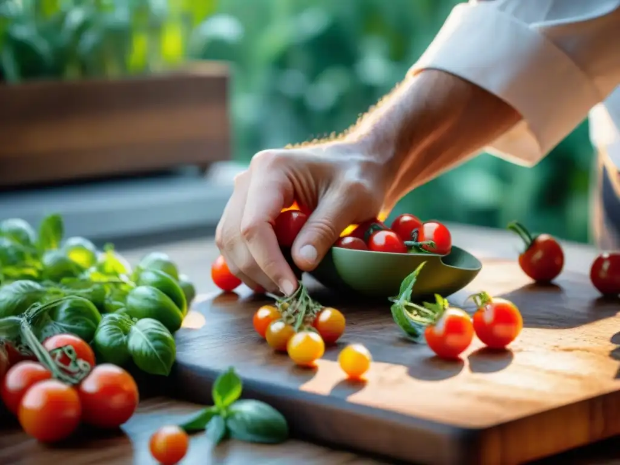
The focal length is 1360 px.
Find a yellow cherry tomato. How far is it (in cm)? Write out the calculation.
Position in the image: (306, 347)
Edges: (288, 353), (324, 342)
Size in the image = sqrt((324 - 288)**2 + (353 - 342)**2) = 38 px
Real size ~ 2.5 cm
Distance = focal length * real size / size in the image = 1360 * 2.5 / 38 = 89.5 cm
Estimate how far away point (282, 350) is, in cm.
95.5
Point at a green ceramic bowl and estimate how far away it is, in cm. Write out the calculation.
Position in the image: (395, 271)
Edges: (312, 272), (479, 272)
Size in the image = 479 - 312 = 167 px
Real size ~ 12.9 cm
Distance = focal length * real size / size in the image = 1360 * 12.9 / 167 = 105.1 cm
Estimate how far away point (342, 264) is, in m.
1.062
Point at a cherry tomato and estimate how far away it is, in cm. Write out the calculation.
Position in the image: (49, 411)
Edges: (26, 432), (74, 389)
Size in the image = sqrt((74 - 26)**2 + (432 - 389)**2) = 64 px
Real size ~ 4.0 cm
Distance = focal length * real size / size in the image = 1360 * 4.0 / 64 = 85.0 cm
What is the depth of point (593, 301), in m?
1.103
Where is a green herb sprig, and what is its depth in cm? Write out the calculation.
Position in the image: (237, 415)
Edges: (200, 410), (288, 430)
Size in the image = sqrt((288 - 200)**2 + (430 - 410)**2) = 90 px
Real size ~ 5.6 cm
Distance = focal length * real size / size in the image = 1360 * 5.6 / 90 = 84.6 cm
